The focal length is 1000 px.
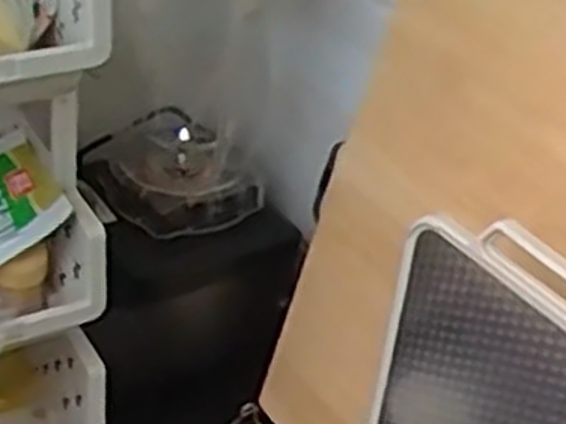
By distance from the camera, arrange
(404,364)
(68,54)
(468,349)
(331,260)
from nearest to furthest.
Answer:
1. (68,54)
2. (468,349)
3. (404,364)
4. (331,260)

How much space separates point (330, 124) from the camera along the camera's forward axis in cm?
103.8

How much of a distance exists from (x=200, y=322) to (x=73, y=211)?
8.75 inches

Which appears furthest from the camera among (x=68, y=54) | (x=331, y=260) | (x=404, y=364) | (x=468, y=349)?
(x=331, y=260)

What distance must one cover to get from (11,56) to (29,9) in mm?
72

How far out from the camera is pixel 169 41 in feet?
3.090

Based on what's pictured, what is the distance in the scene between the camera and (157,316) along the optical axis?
0.943 m

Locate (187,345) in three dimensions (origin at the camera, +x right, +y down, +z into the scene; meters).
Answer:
(-0.093, 0.129, 0.968)

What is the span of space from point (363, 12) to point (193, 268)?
292mm

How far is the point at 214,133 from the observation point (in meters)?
1.013

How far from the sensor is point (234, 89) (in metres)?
0.981

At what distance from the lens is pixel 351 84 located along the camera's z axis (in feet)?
3.265

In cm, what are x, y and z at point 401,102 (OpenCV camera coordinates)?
(10.1, -9.3, 85.3)

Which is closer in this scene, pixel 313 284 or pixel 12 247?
pixel 12 247

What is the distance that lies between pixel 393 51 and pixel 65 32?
0.293m

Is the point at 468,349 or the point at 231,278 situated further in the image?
the point at 231,278

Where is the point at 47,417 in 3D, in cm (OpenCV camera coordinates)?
(-21.9, 19.1, 92.7)

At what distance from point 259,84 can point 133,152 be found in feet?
0.534

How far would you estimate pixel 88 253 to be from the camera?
2.604ft

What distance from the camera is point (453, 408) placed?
2.543 feet

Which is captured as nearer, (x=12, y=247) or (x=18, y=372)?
(x=12, y=247)

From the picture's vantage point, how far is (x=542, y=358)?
650mm

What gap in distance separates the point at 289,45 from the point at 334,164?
0.137 meters
